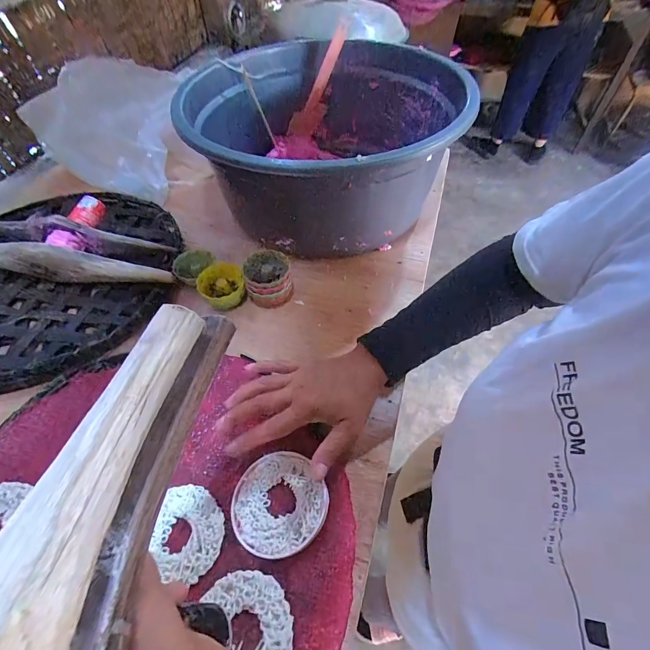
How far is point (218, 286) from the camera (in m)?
0.451
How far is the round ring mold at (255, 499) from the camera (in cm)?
32.6
